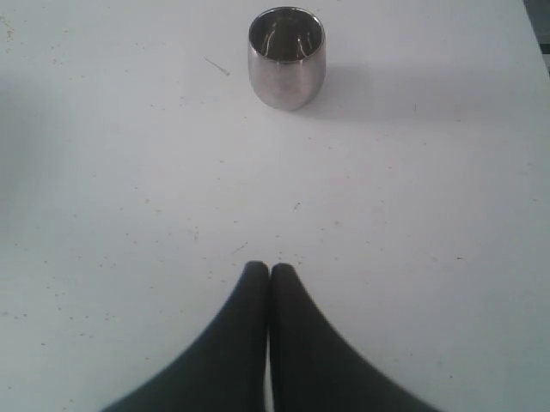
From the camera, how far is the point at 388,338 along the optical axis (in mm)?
323

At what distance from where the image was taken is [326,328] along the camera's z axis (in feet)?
0.28

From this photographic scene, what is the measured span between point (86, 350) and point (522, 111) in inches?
17.23

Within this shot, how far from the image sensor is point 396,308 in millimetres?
333

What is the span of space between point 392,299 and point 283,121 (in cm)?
19.7

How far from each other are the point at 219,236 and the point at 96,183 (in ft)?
0.44

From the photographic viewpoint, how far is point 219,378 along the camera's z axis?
0.07m

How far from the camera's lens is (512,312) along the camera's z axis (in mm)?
324

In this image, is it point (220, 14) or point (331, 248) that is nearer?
point (331, 248)

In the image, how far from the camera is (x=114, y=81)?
0.47m

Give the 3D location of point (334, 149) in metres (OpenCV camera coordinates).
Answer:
(0.058, -0.037, 0.404)

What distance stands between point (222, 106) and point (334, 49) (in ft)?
0.45

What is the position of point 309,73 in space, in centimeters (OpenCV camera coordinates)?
(3.2, -10.3, 38.1)

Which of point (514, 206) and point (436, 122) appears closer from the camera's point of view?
point (514, 206)

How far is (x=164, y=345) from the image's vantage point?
1.097 ft

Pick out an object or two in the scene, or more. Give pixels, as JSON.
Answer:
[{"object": "steel cup", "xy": [285, 60]}]

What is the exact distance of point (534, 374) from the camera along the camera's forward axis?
0.30 m

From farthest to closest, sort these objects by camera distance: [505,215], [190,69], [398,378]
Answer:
[190,69] → [505,215] → [398,378]
